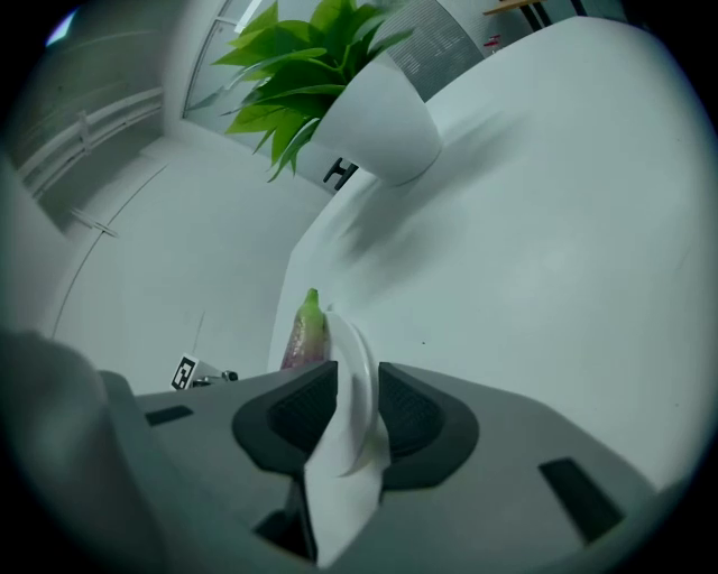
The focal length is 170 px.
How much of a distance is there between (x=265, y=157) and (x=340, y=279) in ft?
7.505

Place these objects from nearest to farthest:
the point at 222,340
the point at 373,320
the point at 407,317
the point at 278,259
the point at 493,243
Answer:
the point at 493,243 → the point at 407,317 → the point at 373,320 → the point at 222,340 → the point at 278,259

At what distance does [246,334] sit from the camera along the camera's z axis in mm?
1074

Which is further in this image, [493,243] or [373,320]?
[373,320]

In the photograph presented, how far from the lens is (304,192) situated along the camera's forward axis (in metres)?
1.928

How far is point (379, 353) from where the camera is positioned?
0.117m

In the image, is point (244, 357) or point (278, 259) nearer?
point (244, 357)

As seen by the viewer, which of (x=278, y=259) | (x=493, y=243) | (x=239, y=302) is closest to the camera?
(x=493, y=243)

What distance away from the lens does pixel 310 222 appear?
6.118 feet

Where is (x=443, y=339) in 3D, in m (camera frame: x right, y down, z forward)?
(0.047, 0.030, 0.085)

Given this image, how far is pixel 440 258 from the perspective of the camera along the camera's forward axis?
10.4 centimetres

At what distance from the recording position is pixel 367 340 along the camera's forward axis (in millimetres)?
136

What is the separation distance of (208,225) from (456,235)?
175.2 cm

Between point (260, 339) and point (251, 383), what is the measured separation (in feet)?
4.319

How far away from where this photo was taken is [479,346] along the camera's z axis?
0.227 feet

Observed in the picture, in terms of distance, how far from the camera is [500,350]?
6.1 centimetres

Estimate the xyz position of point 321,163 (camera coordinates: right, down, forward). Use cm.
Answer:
(-40.4, -135.0, 161.8)

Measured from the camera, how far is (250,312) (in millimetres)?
1154

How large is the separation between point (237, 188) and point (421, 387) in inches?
83.28

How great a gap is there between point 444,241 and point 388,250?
5.3cm

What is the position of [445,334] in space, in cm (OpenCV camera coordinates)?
(4.9, 2.8, 8.5)

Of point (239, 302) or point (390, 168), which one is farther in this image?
point (239, 302)

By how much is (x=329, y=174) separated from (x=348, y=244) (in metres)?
1.365
